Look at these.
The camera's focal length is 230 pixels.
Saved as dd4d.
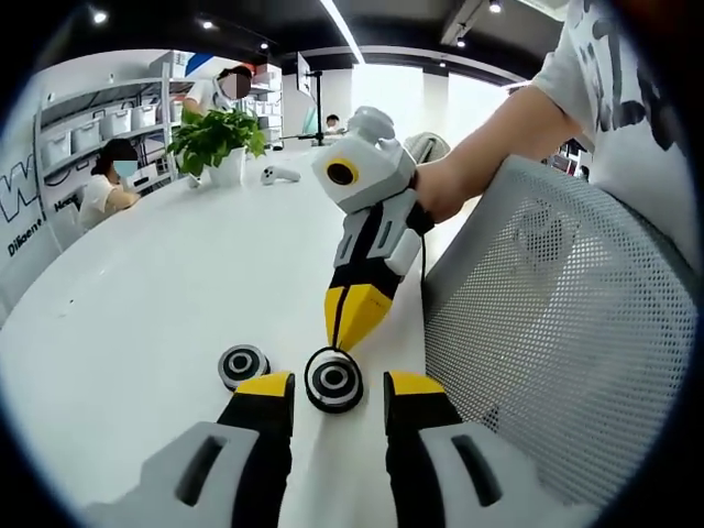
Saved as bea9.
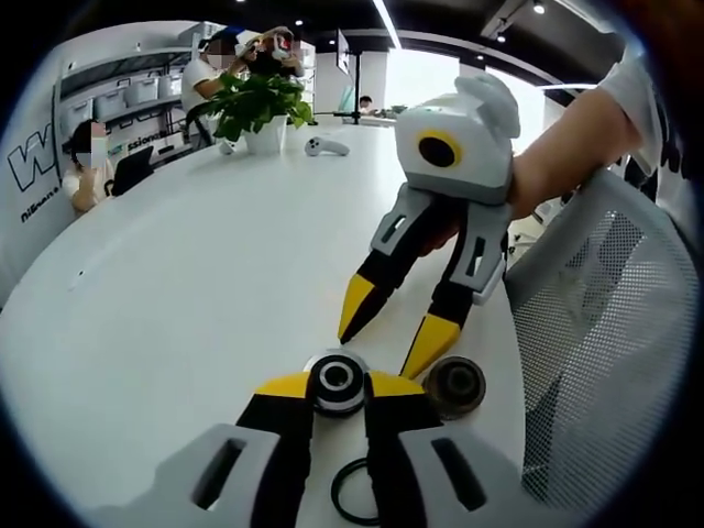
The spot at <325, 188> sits 0.405 meters from the camera.
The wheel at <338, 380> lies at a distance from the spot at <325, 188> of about 0.354 meters.
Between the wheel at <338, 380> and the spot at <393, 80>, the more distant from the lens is the spot at <393, 80>.
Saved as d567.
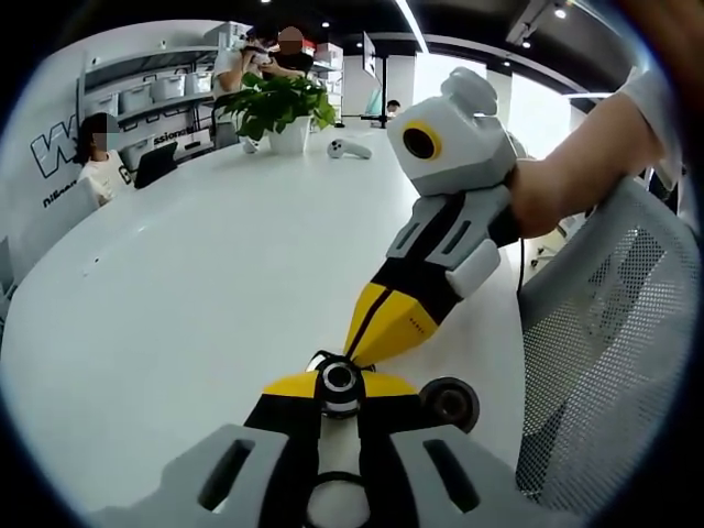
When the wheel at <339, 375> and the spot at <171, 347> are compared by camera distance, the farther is the spot at <171, 347>.
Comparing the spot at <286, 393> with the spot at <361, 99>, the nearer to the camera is the spot at <286, 393>.
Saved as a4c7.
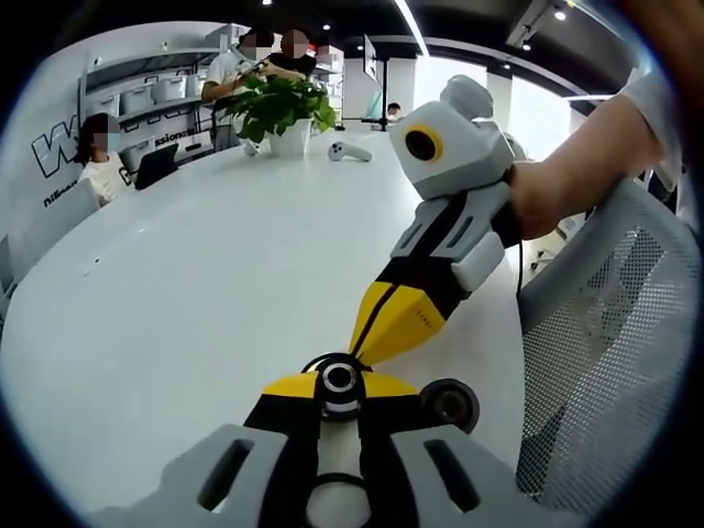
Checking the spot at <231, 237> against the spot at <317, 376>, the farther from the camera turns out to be the spot at <231, 237>.
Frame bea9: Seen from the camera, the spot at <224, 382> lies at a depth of 0.131 meters.
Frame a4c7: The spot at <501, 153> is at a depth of 0.112 meters.
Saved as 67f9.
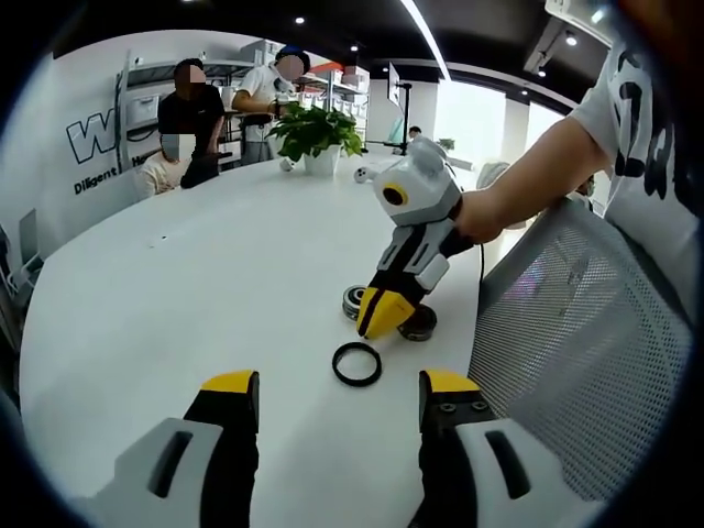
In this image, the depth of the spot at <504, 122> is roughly 3.451 meters.
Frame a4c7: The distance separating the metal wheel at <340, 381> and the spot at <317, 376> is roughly 0.023 meters.
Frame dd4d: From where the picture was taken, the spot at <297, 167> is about 0.902 meters away.
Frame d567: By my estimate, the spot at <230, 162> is 0.681 meters from the camera.
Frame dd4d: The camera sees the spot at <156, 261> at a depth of 0.316 meters.
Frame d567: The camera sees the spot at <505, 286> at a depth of 0.215 meters.
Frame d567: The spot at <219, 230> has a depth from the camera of 0.293 meters.
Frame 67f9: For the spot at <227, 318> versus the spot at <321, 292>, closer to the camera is the spot at <227, 318>.
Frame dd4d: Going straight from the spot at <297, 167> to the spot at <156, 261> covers 0.730 meters.
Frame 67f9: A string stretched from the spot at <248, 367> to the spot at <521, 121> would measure 5.866 meters.
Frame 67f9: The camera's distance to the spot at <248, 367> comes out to 0.192 meters.
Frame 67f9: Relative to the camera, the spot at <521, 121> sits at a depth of 3.214 meters.
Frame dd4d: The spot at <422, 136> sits 0.730 meters from the camera.
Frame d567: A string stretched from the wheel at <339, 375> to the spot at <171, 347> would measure 0.146 meters.
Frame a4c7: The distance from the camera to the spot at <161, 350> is 0.141 meters.
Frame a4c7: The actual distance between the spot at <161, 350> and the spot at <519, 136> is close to 5.693 meters.
